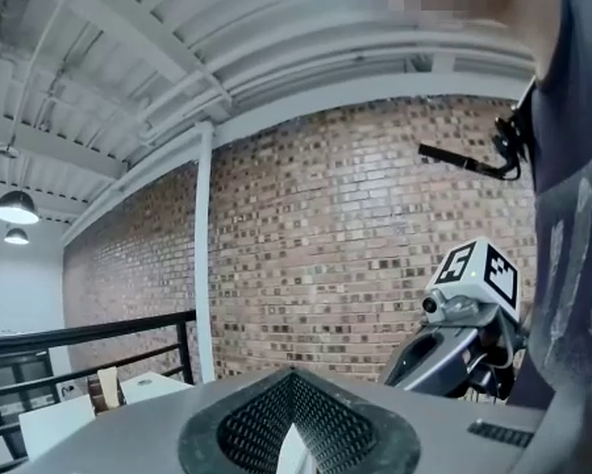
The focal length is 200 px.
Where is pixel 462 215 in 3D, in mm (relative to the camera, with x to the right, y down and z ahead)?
(972, -163, 993)

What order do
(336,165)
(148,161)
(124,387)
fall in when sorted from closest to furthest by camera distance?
(124,387) → (336,165) → (148,161)

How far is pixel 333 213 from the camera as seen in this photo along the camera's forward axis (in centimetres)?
123.8

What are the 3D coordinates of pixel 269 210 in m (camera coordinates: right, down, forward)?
(-0.187, -0.191, 1.390)

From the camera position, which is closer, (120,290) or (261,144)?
(261,144)

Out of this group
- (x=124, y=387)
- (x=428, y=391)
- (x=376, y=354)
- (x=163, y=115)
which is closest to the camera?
(x=428, y=391)

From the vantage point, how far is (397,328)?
977 millimetres

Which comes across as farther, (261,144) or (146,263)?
(146,263)

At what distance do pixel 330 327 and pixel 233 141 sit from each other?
166.1 cm

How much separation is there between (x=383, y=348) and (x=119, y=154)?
3.591 metres

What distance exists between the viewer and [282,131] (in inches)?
58.93

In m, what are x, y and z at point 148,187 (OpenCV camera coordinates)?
(-1.689, -0.632, 1.983)

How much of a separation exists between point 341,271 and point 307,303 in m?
0.287

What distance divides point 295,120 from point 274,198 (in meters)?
0.659

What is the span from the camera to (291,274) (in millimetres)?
1243

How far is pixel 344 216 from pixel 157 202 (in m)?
1.890

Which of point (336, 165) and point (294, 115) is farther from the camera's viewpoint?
point (294, 115)

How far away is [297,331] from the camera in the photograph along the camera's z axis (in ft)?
3.766

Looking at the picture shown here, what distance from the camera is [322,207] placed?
126.9 centimetres

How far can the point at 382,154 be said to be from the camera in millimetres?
1216

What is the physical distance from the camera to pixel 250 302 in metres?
1.292

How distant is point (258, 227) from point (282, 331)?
731 mm

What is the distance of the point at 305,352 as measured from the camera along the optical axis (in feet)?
3.616
